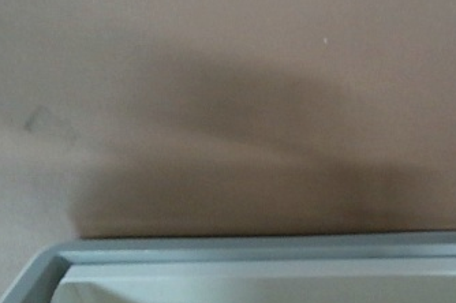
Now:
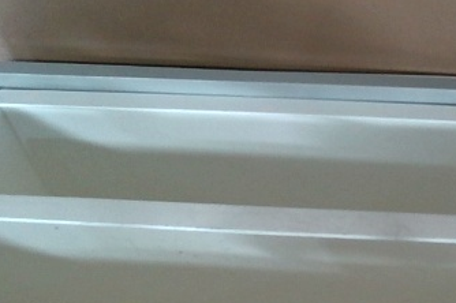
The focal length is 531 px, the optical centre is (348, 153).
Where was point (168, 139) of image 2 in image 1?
[209, 299]
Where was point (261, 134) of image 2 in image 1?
[288, 291]
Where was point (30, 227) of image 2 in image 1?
out of view
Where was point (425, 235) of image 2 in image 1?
out of view
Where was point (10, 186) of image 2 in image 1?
out of view
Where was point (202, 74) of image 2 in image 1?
[237, 243]
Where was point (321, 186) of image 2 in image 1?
out of view
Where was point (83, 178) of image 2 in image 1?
out of view
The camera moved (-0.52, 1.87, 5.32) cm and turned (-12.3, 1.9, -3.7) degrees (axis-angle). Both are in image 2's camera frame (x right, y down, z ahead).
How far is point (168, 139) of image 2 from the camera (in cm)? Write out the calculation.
Same point in image 1: (209, 299)
Lens distortion: small
Without the rotation = (209, 299) rotated by (12.3, -1.9, 3.7) degrees = (190, 173)
Parallax in y = 173 − 139 = 34 px
Pixels from centre = 173 − 153 = 20 px
Depth = (focal length × move down − pixels from centre × move ahead) / parallax = (531 × 1.87 − 20 × 5.32) / 34 = (992.97 − 106.4) / 34 = 886.57 / 34 = 26.1 cm
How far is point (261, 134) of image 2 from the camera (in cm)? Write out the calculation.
Same point in image 1: (288, 291)
Lens distortion: small
Without the rotation = (288, 291) rotated by (12.3, -1.9, 3.7) degrees = (267, 170)
Parallax in y = 170 − 134 = 36 px
Pixels from centre = 170 − 153 = 17 px
Depth = (focal length × move down − pixels from centre × move ahead) / parallax = (531 × 1.87 − 17 × 5.32) / 36 = (992.97 − 90.44) / 36 = 902.53 / 36 = 25.1 cm
